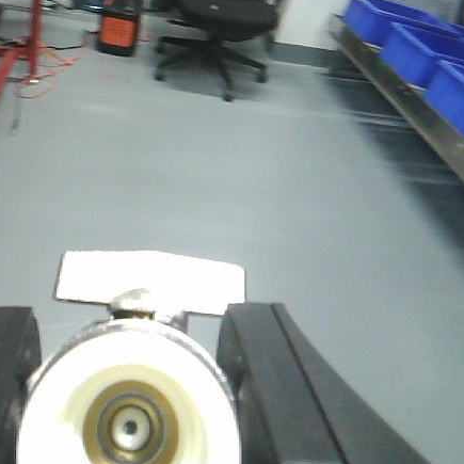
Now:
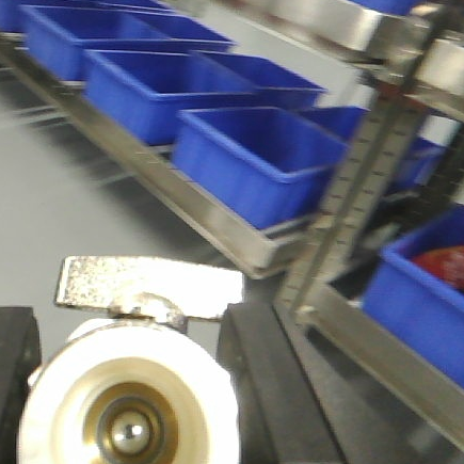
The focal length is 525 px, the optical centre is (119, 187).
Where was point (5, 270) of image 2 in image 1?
[65, 218]
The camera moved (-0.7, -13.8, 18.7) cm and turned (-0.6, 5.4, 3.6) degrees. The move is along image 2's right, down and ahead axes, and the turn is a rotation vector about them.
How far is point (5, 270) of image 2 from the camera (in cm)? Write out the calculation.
Match in image 1: (65, 218)
Lens distortion: small
With the camera's turn undone = (65, 218) rotated by (0.6, -5.4, -3.6) degrees = (16, 218)
Disparity in y = 218 - 270 = -52 px
Pixels from centre = 218 - 187 = 31 px
Depth = (focal length * move down - pixels from centre * move ahead) / disparity = (525 * (-13.8) - 31 * 18.7) / (-52) = (-7245 - 579.7) / (-52) = -7824.7 / (-52) = 150.5 cm
